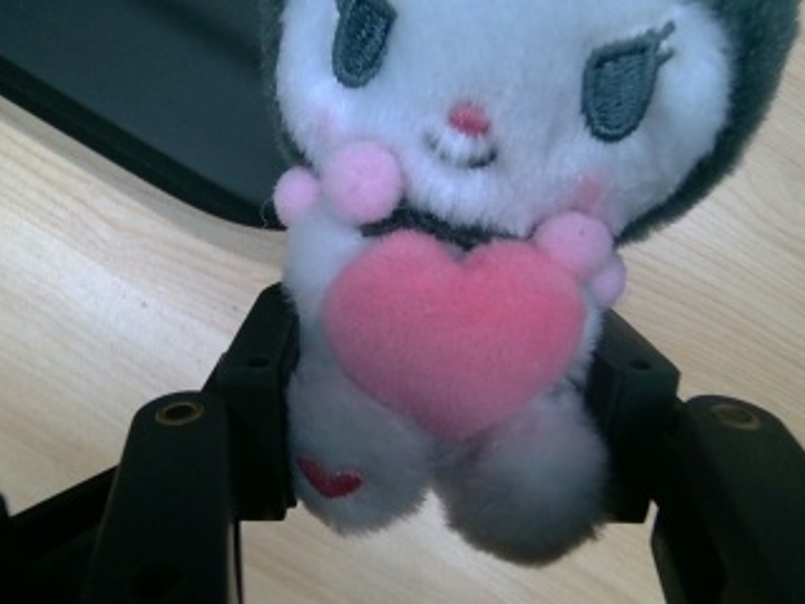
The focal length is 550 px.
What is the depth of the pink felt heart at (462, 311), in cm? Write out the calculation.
Real size ≈ 3.0 cm
Opposite edges: (378, 396), (529, 245)
Size in the image = √((529 − 378)² + (396 − 245)²) = 214 px
Distance = focal length × real size / size in the image = 550 × 3.0 / 214 = 7.7 cm
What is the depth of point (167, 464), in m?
0.063
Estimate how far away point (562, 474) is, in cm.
7.7
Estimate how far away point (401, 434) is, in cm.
8.0
